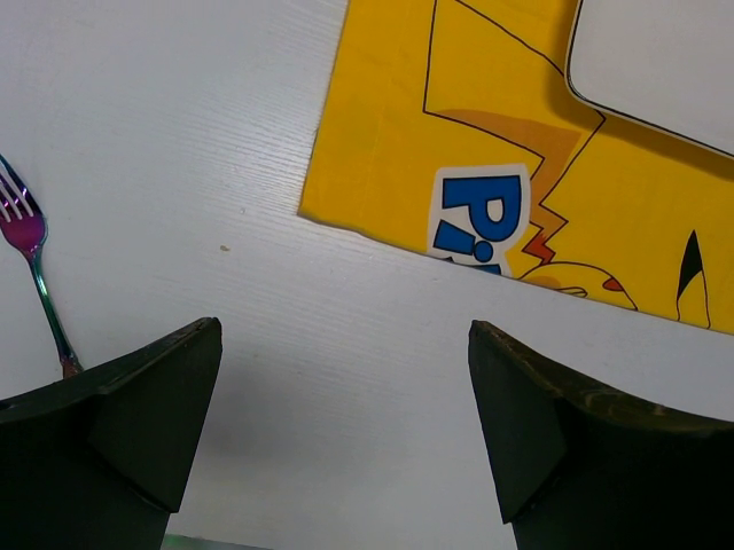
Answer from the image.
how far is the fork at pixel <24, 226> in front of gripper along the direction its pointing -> 0.129 metres
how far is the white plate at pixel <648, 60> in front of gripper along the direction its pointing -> 0.283 metres
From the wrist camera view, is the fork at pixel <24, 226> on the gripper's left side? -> yes
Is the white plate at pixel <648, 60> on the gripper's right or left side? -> right
